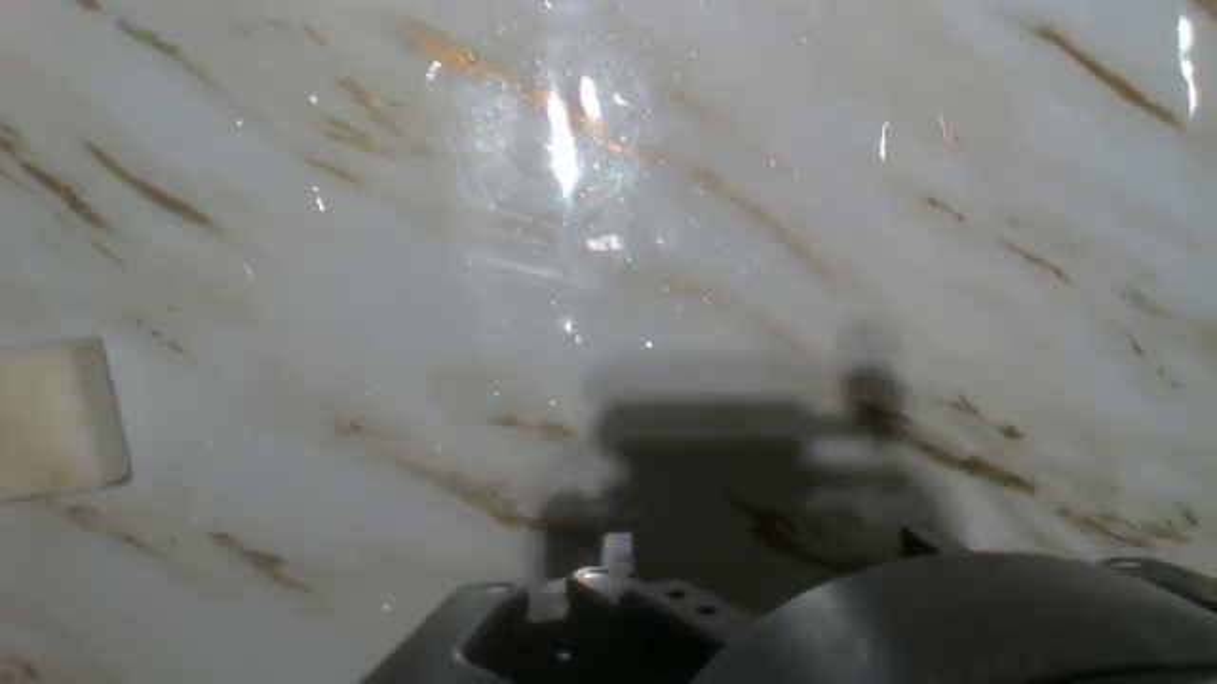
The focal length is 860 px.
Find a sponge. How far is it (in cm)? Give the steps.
Location: (56, 418)
Endpoints: (47, 343), (67, 492)
Size in pixels = √((67 - 47)² + (492 - 343)²) = 150 px
Actual size ≈ 6.8 cm
Distance from the camera = focal length · actual size / size in pixels = 860 · 6.8 / 150 = 39.0 cm
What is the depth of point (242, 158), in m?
0.408
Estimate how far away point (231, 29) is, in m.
0.402
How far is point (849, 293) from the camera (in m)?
0.428
